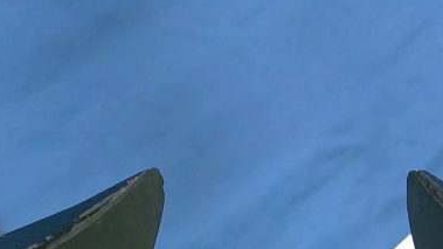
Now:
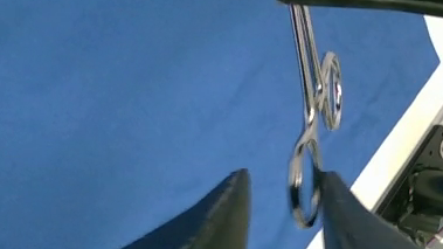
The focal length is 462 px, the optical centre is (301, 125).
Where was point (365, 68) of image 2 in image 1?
out of view
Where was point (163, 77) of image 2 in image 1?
[335, 25]
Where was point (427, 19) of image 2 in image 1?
out of view
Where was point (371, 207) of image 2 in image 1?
out of view
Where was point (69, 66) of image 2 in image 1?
[264, 4]
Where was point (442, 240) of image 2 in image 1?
out of view
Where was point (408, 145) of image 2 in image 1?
out of view
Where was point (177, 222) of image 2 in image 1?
on the gripper
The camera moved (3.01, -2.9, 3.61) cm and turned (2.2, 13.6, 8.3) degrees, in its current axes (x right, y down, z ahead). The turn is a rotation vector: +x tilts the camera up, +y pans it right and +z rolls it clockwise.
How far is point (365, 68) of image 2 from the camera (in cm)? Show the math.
Match in image 1: out of view, so can't triangulate
Estimated depth ~ 51.2 cm
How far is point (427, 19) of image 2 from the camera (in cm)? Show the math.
Match in image 1: out of view, so can't triangulate
Estimated depth ~ 61.0 cm
